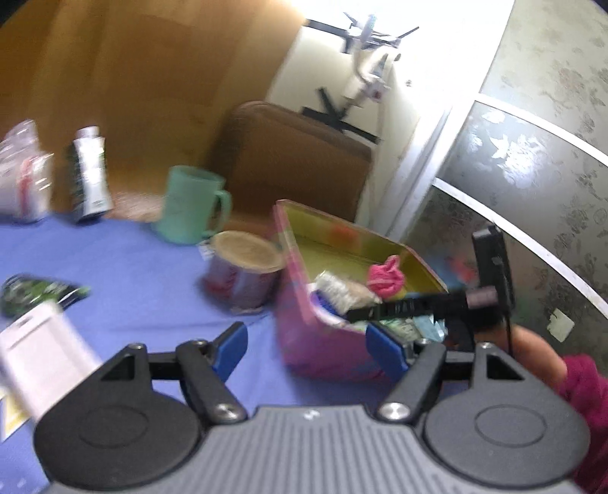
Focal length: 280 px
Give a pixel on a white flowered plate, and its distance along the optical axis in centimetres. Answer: can't see any white flowered plate
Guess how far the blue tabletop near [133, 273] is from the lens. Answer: 26.4 cm
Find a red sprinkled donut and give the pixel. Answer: no red sprinkled donut visible
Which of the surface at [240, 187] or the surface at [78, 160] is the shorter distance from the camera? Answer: the surface at [78, 160]
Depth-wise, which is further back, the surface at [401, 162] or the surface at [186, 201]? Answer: the surface at [401, 162]
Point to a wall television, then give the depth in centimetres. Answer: not visible
